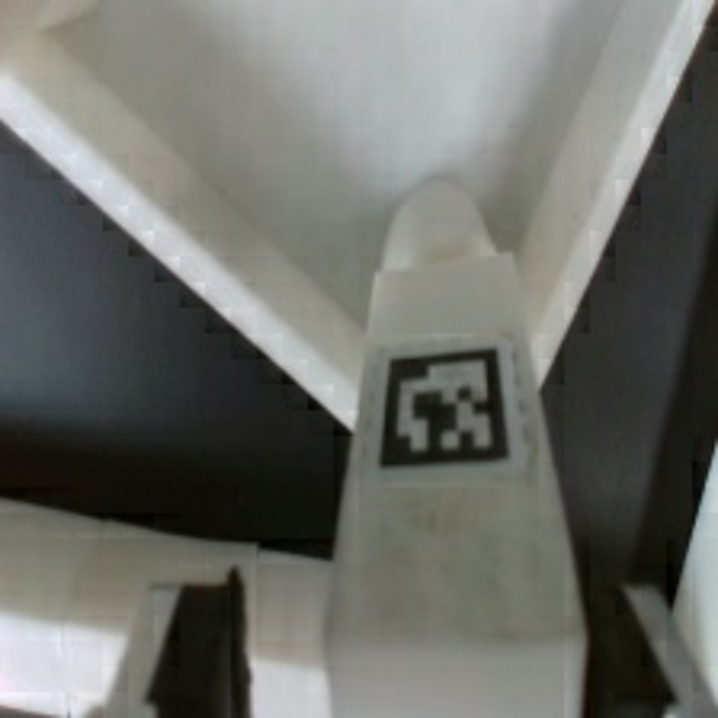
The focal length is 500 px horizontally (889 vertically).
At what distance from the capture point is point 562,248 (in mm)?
149

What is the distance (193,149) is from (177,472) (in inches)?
2.45

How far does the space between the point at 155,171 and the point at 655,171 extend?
14.2cm

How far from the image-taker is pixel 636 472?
0.174 meters

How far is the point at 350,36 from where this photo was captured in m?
0.138

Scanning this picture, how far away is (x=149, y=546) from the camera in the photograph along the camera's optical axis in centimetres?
16.9

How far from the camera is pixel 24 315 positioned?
0.156 meters

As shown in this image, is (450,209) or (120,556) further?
(120,556)

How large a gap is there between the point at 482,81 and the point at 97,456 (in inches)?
5.43

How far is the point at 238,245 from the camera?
143 millimetres

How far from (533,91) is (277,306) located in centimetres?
7.9

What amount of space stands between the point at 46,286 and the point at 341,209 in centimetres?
9.1

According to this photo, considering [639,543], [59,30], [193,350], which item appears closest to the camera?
[59,30]

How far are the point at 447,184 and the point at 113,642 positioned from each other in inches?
4.81

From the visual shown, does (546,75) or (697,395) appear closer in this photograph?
(546,75)

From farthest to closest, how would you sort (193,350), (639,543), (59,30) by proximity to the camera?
1. (639,543)
2. (193,350)
3. (59,30)

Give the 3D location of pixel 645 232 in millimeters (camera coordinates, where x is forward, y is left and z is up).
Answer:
(154, -85, 21)

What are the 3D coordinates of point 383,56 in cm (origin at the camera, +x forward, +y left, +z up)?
(13.9, -0.5, 4.6)

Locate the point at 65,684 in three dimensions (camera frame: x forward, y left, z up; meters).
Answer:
(0.148, 0.087, -0.054)

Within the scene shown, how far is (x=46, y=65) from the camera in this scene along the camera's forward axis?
0.133 metres

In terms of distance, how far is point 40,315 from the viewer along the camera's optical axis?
0.512ft

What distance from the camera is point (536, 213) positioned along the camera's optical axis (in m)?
0.150
